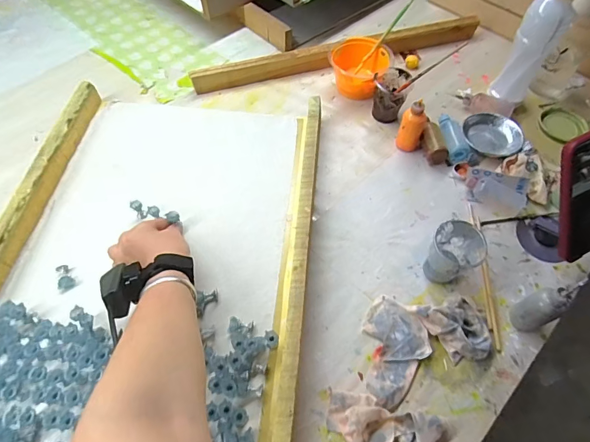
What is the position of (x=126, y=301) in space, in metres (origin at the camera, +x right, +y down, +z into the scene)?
(-0.171, 0.082, 0.405)

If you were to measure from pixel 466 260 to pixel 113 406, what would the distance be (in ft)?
1.364

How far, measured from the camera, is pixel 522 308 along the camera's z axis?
45.7cm

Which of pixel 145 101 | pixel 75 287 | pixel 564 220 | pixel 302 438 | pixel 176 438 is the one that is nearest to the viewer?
pixel 176 438

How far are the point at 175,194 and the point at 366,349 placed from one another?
354 mm

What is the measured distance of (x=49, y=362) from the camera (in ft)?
1.460

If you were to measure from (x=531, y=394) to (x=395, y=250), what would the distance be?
109.2cm

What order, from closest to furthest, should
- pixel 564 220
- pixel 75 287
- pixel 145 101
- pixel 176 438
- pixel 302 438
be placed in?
pixel 176 438, pixel 302 438, pixel 564 220, pixel 75 287, pixel 145 101

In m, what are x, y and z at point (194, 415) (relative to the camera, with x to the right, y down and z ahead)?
(-0.072, 0.141, 0.282)

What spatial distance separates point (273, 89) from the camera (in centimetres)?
72.0

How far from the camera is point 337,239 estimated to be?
21.80 inches

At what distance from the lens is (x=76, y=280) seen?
518mm

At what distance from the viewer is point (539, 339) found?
47.3cm

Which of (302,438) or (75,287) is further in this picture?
(75,287)

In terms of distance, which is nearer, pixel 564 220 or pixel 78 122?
pixel 564 220

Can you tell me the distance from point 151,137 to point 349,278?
0.404 m

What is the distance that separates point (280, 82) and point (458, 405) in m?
0.606

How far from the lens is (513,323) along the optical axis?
478 mm

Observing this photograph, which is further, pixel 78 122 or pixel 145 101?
pixel 145 101

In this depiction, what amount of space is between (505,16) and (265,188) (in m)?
0.634

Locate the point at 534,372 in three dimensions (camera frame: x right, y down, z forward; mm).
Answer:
(824, 520, 1264)

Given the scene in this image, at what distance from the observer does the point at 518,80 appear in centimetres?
62.9

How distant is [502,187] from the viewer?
1.866 ft
